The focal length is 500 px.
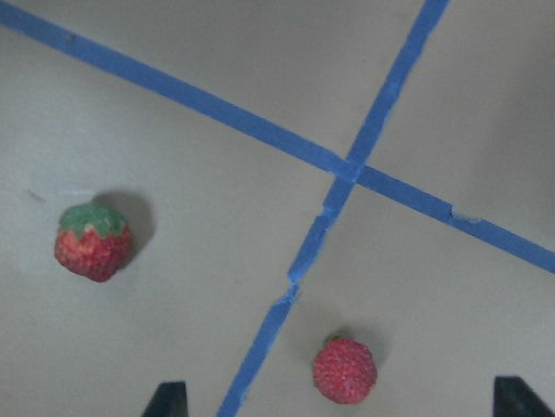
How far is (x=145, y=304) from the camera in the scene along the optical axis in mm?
250

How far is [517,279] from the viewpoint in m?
0.250

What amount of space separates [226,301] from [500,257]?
138 millimetres

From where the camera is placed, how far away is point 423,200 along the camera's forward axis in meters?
0.239

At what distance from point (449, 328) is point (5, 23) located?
0.251m

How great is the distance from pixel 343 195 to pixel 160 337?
0.379 feet

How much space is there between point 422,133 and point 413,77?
0.026 m

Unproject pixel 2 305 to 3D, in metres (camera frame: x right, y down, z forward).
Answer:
(-0.134, 0.047, 0.250)

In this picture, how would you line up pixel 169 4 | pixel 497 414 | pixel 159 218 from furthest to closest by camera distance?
pixel 159 218
pixel 169 4
pixel 497 414

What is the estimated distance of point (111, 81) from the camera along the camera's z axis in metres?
0.225

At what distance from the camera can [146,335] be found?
0.254 meters

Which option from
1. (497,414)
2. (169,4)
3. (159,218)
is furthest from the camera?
(159,218)

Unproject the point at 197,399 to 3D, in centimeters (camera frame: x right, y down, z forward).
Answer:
(-4.2, 9.9, 26.4)

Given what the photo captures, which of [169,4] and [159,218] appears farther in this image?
[159,218]

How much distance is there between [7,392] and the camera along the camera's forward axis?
261mm

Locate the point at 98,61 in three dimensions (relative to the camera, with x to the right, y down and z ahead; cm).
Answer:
(-7.8, -6.4, 22.3)

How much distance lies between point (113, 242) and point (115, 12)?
3.87 inches

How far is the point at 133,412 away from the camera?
0.265 m

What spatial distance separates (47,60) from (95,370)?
0.151 m

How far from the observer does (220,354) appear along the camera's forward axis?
10.14 inches

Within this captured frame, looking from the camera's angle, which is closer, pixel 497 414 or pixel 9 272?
pixel 497 414

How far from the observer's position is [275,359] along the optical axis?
0.850 feet
